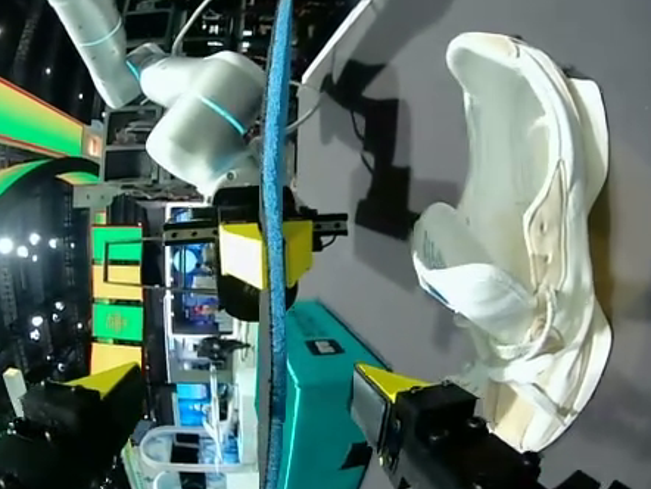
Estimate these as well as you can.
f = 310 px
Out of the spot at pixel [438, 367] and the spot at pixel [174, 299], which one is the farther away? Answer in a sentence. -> Of the spot at pixel [438, 367] and the spot at pixel [174, 299], the more remote from the camera is the spot at pixel [174, 299].
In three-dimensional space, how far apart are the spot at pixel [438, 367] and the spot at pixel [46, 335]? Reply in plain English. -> Straight-line distance, the spot at pixel [438, 367] to the spot at pixel [46, 335]: 724.6 centimetres.
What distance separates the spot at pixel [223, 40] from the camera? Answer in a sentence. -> In this image, the depth of the spot at pixel [223, 40] is roughly 205.2 centimetres.
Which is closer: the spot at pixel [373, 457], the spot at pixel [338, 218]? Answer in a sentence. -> Between the spot at pixel [373, 457] and the spot at pixel [338, 218], the one more in the foreground is the spot at pixel [338, 218].
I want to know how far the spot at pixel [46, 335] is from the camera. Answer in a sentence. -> Along the camera's viewing axis, the spot at pixel [46, 335] is 431.0 centimetres out.
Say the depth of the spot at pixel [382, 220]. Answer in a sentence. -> Seen from the camera, the spot at pixel [382, 220] lies at a depth of 47.4 centimetres.
